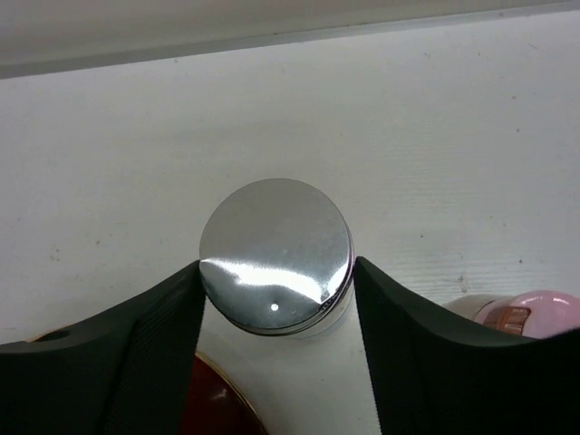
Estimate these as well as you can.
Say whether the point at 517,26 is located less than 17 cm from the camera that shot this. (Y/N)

N.

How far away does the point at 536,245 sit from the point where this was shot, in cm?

25.7 cm.

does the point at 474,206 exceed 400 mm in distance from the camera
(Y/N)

N.

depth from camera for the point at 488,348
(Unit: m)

0.047 m.

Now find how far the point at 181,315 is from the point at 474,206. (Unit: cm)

24.0 cm.

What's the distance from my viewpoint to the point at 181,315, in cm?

11.5 cm.

